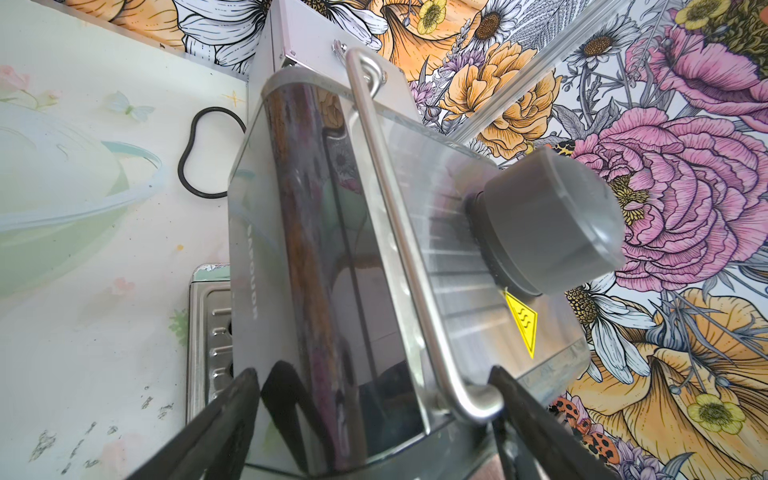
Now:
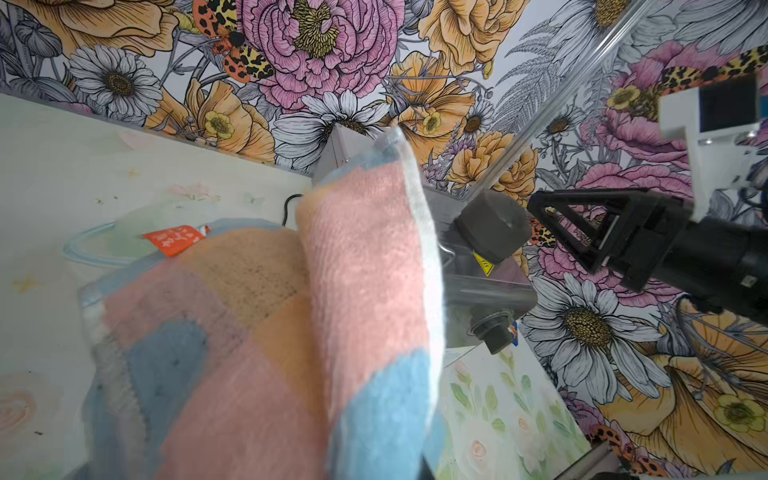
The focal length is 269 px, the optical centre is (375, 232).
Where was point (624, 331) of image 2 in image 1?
[613, 313]
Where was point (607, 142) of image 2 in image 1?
[658, 78]
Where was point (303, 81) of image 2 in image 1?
out of view
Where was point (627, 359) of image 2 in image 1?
[607, 342]
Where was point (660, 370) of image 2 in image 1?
[641, 358]
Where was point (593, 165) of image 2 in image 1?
[630, 108]
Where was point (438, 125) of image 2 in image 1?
[440, 21]
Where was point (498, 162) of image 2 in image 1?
[507, 90]
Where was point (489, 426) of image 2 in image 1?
hidden
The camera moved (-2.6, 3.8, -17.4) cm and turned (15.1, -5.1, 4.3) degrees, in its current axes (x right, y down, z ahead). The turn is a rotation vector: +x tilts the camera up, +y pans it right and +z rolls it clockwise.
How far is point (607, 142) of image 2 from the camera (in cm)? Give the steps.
Same point in image 1: (658, 78)
Lens distortion: small, but non-square pixels can throw off triangulation
Depth by eye ≈ 71.7 cm
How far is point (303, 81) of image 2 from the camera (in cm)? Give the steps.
Same point in image 1: out of view, so can't triangulate
Depth by eye ≈ 59.2 cm
